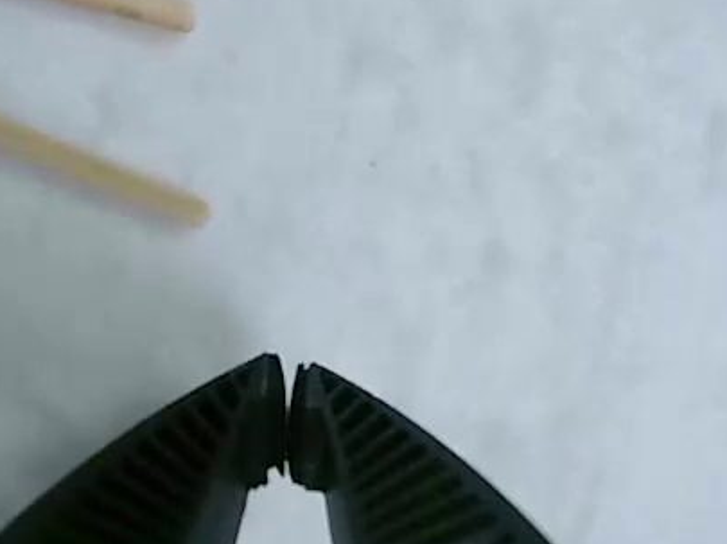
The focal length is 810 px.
<question>checking depth order, the surface at (668, 485) or the surface at (397, 429) nearer the camera?</question>
<answer>surface at (397, 429)</answer>
<question>checking depth order, the surface at (56, 36) or the surface at (654, 311) nearer the camera?</question>
<answer>surface at (56, 36)</answer>
<question>Where along the depth axis is the surface at (535, 300), counting from the camera (m)? Digits only.</question>
<answer>0.175</answer>
<question>How far is the surface at (625, 437) from me, looking through this camera (m)? Digits only.</question>
<answer>0.179</answer>
<question>Judge whether the surface at (469, 24) lies more than 0.1 m away from the camera. Return a boolean.</question>
<answer>True</answer>
